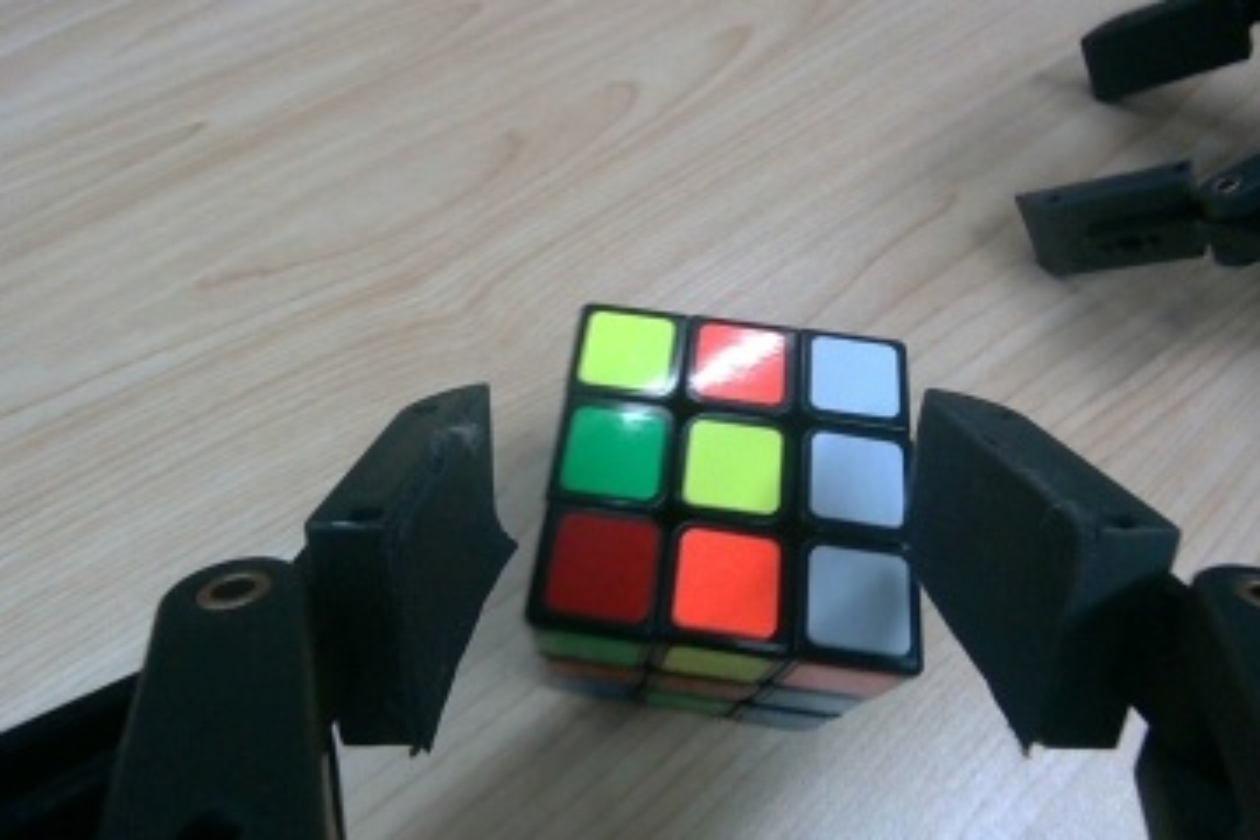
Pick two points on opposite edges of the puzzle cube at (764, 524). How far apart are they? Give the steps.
Physical size ≈ 5.2 cm
Endpoints: (547, 497), (901, 542)
Size in pixels = √((901 − 547)² + (542 − 497)²) = 357 px
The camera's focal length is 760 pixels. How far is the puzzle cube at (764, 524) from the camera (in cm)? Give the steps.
Distance = focal length × physical size ÷ size in pixels = 760 × 5.2 ÷ 357 = 11.1 cm
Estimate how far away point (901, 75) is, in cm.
24.9
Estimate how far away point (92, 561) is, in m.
0.162
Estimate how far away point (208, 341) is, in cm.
19.0
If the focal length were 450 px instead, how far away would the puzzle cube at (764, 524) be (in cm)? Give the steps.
Distance = focal length × physical size ÷ size in pixels = 450 × 5.2 ÷ 357 = 6.6 cm
